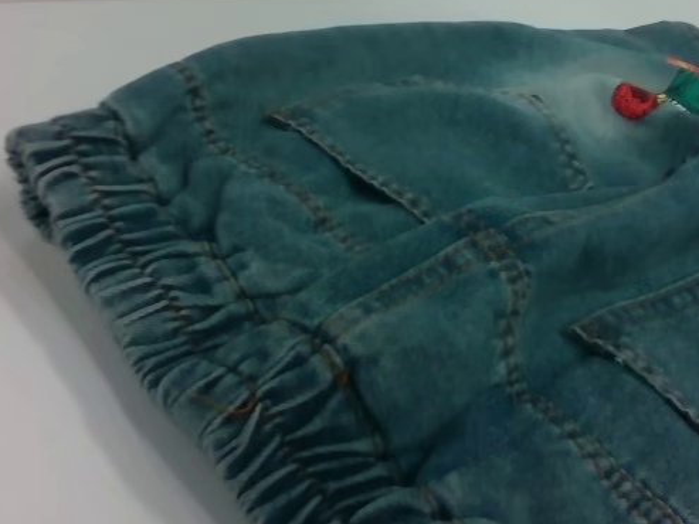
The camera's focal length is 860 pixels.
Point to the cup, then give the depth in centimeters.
I can't spot any cup.
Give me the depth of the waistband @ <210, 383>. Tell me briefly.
24 centimetres.
